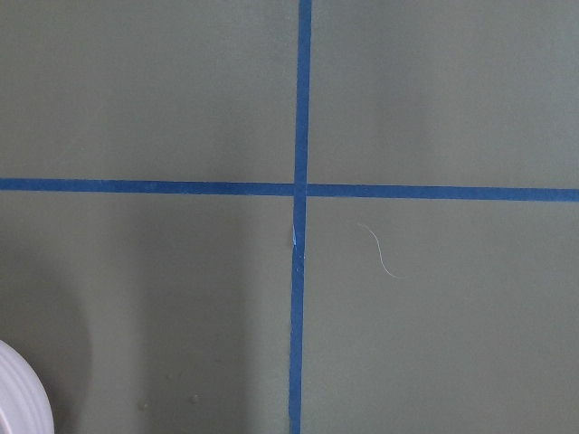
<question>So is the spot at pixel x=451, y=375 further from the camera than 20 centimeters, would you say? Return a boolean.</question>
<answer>True</answer>
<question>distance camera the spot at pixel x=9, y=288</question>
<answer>Close to 34.1 centimeters.</answer>
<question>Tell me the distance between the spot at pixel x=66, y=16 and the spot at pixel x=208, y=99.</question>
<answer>About 13.5 centimeters, straight-line.</answer>
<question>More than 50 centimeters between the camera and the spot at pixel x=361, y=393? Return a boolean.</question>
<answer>False</answer>
